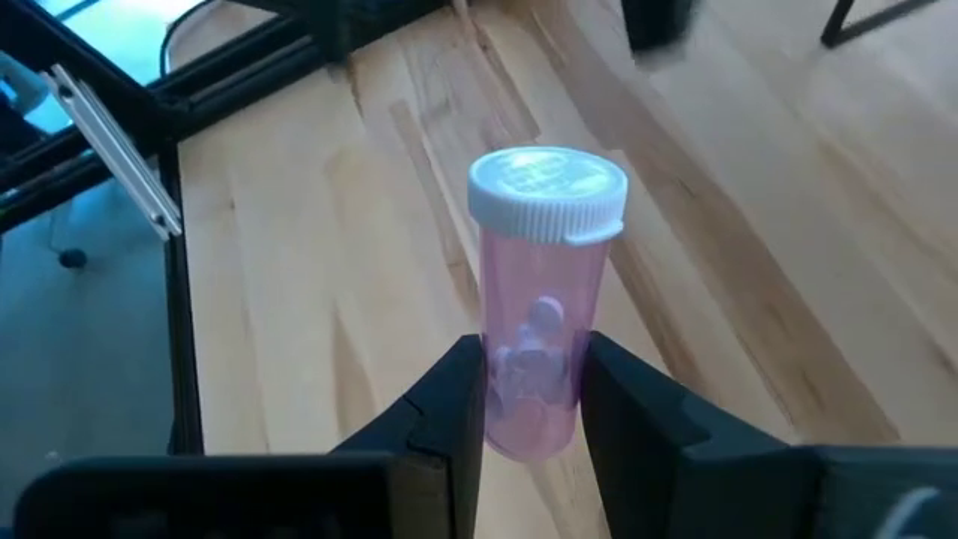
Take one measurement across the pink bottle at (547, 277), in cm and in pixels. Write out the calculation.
Real span ≈ 6.5 cm
Edges: (547, 147), (547, 455)
Apparent span = 455 - 147 = 308 px
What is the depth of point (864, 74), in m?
0.322
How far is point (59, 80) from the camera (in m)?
0.379
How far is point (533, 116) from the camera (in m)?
0.376
